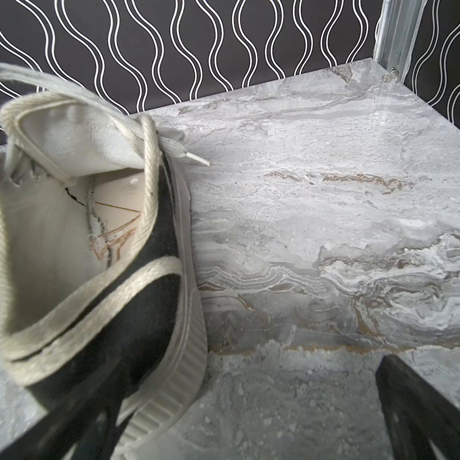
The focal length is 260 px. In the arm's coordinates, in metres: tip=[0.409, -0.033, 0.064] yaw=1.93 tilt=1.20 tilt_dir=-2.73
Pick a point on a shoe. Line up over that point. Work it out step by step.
Shoe: pixel (99, 291)
Where the gripper would land: (268, 401)
Offset right in the image: about -0.061 m
Offset up in the image: about 0.024 m
Image right, in the arm's axes = (cos(yaw), sin(yaw)) = (cos(1.93), sin(1.93)) = (-0.352, 0.936)
Image up, in the arm's axes = (-sin(yaw), cos(yaw)) = (-0.936, -0.352)
Move = offset right * image right + offset up * image up = -0.061 * (-0.352, 0.936) + 0.024 * (-0.936, -0.352) = (-0.001, -0.066) m
New position = tip + move = (0.409, -0.033) + (-0.001, -0.066) = (0.408, -0.099) m
Distance to move = sqrt((-0.001)^2 + (-0.066)^2) = 0.066 m
Lined up before the move (within 0.02 m)? 0.066 >= 0.02, so no
